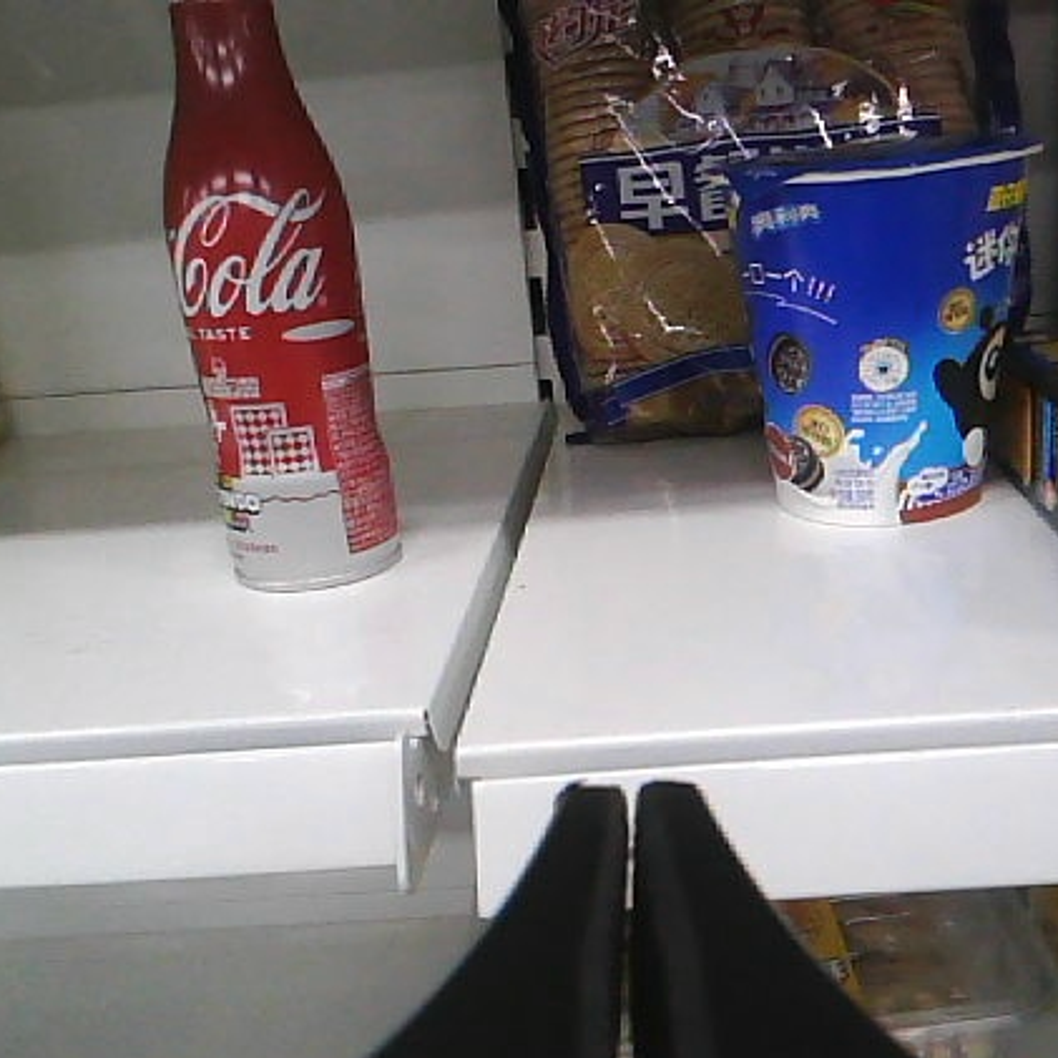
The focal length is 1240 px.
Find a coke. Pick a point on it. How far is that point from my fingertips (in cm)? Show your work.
Where the fingertips would meet: at (628, 873), depth ≈ 12.0 cm
Coke: at (257, 212), depth ≈ 33.8 cm
Ahead = object depth − fingertip depth = 33.8 − 12.0 = 21.8 cm
Right of the fingertips ≈ -10.0 cm
Down from the fingertips ≈ -12.6 cm
Total distance = √(ahead² + right² + down²) = √(21.8² + (-10.0)² + (-12.6)²) = 27.1 cm
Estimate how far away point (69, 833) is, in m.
0.29
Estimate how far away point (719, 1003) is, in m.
0.08
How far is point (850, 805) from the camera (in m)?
0.26
